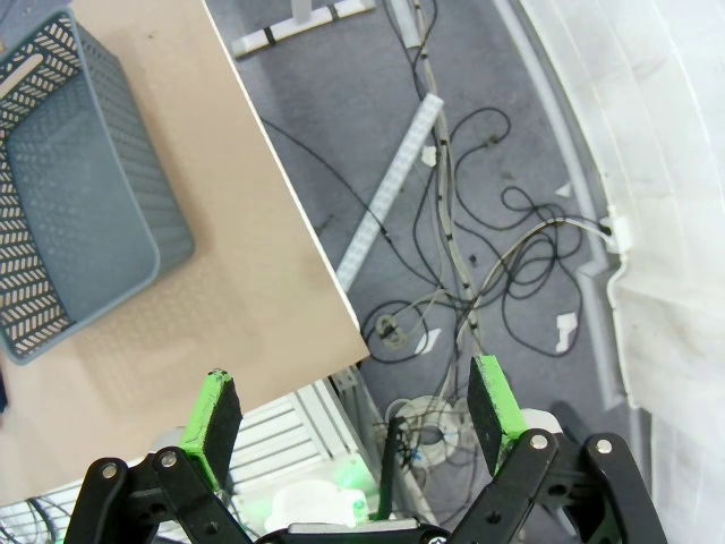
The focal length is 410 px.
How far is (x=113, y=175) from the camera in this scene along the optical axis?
0.394 meters

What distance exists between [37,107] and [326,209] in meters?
1.004

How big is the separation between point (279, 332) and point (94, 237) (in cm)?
24.7

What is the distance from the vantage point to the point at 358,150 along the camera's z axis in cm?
130.2

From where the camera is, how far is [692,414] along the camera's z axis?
1.035 meters

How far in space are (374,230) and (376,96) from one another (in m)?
0.454

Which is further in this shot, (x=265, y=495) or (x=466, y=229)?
(x=466, y=229)

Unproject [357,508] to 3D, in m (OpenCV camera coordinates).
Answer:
(-0.007, 0.362, 0.592)

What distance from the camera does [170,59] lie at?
381mm

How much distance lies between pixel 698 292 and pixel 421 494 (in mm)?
1274

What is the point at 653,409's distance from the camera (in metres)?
1.283

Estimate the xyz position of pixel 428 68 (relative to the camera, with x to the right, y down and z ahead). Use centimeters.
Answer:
(23.2, -74.0, 127.3)

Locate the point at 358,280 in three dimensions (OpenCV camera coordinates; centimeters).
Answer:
(-1.0, -0.8, 136.9)

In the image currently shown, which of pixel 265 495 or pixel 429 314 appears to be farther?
pixel 429 314

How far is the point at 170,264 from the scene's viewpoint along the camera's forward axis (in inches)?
13.37

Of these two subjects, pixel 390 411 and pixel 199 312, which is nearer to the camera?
pixel 199 312

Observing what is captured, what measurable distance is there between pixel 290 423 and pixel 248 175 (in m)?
0.390

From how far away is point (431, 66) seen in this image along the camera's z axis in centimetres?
127.2

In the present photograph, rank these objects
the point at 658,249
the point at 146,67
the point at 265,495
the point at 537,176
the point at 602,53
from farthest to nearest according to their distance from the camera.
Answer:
the point at 537,176
the point at 658,249
the point at 602,53
the point at 265,495
the point at 146,67

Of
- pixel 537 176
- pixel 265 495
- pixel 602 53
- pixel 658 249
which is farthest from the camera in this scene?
pixel 537 176

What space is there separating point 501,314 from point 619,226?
552mm

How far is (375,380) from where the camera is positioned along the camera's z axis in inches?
56.33

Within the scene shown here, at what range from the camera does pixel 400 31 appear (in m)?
1.241
